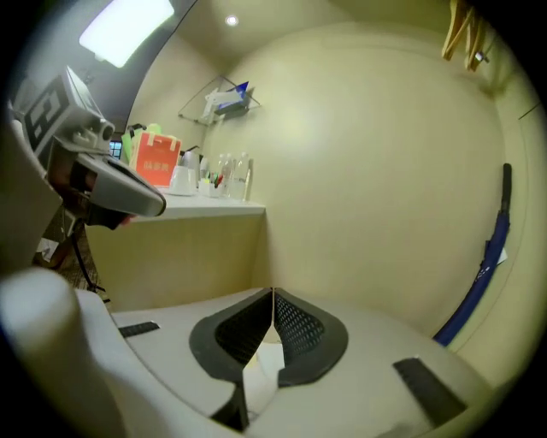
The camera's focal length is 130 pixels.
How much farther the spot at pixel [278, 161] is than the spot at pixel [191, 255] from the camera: 0.163 m.
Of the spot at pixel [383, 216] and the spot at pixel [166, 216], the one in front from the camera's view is the spot at pixel [166, 216].
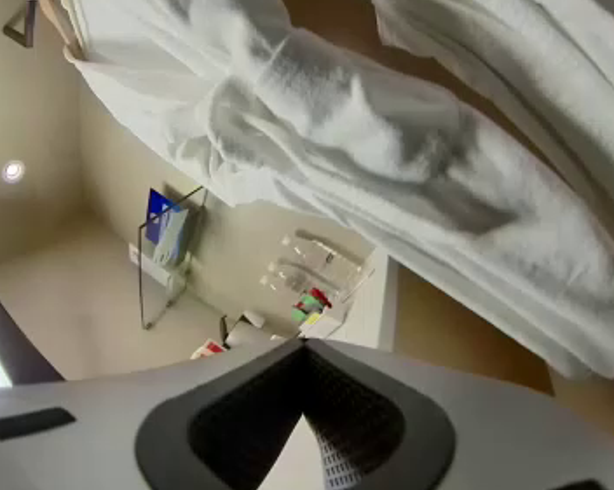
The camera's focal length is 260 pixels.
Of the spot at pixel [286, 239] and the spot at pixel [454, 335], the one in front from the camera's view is the spot at pixel [454, 335].
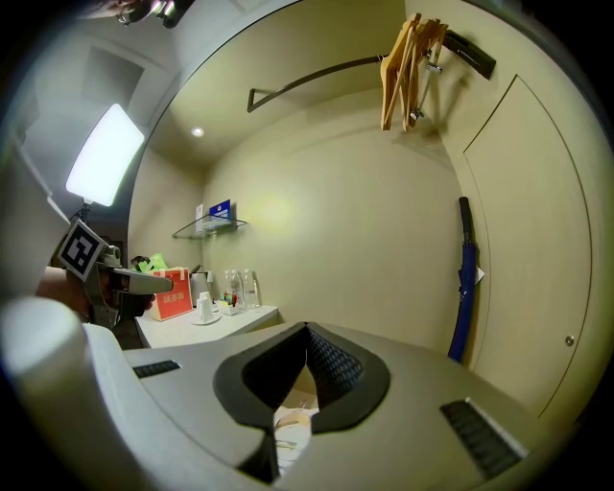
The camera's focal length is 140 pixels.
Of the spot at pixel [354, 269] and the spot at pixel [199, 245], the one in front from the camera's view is the spot at pixel [354, 269].
